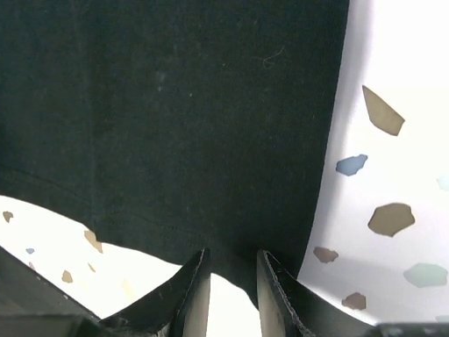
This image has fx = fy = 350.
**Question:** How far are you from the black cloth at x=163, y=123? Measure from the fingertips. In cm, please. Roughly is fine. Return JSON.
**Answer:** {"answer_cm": 7}

